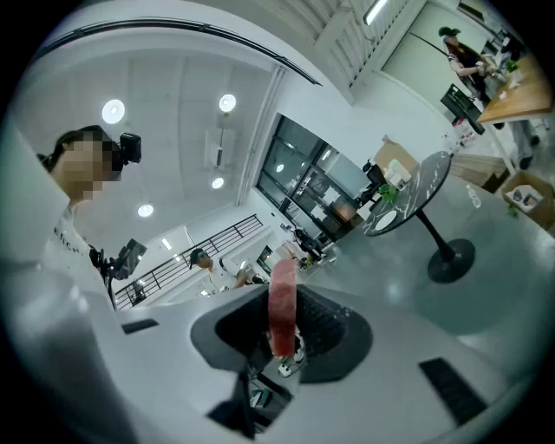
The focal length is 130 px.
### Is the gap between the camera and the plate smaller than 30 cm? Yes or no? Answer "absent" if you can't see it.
No.

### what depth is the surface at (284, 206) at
586 cm.

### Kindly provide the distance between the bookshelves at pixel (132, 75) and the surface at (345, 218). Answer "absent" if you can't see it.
absent

